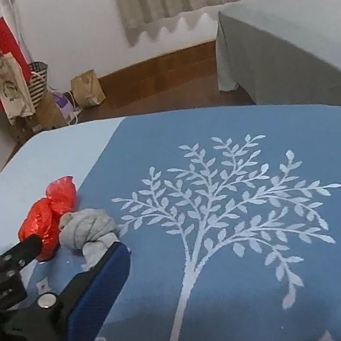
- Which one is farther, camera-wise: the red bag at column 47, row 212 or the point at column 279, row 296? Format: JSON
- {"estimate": "red bag at column 47, row 212"}
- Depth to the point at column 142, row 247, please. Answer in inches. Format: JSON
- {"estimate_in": 8.8}
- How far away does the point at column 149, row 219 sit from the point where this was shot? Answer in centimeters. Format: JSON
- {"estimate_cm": 24.3}
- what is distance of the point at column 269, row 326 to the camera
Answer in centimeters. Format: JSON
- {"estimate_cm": 13.9}
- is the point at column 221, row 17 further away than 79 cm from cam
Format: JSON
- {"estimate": true}
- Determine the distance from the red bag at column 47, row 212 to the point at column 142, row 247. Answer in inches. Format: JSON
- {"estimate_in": 4.0}
